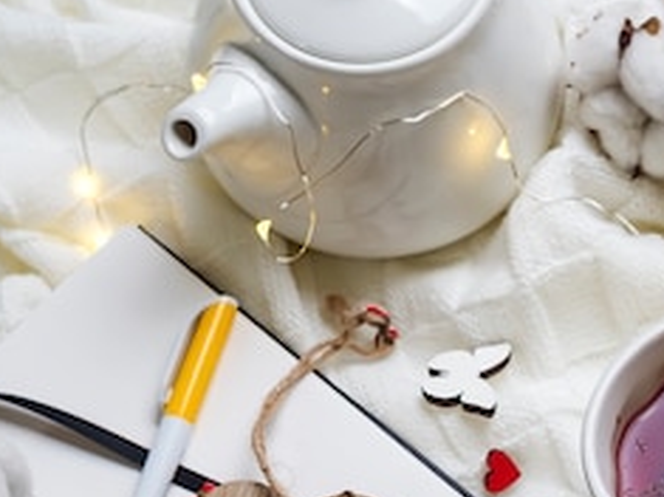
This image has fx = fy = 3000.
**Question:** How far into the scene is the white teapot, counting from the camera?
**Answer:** 89.6 centimeters

